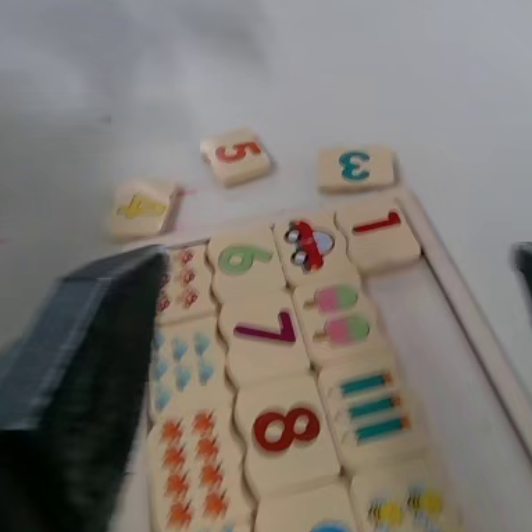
Prompt: Where the tile @ (281,421) currently is, that's where the puzzle board @ (374,432) should go; what's the move in the camera's left/right, up/down and forward/back directions? Measure in centimeters. Use signs: + is right and up and forward.
Response: (-2.8, 0.2, 0.5)

Prompt: So the gripper opens to 1 cm. Is the tile too wide for it? (Y/N)
Response: Y

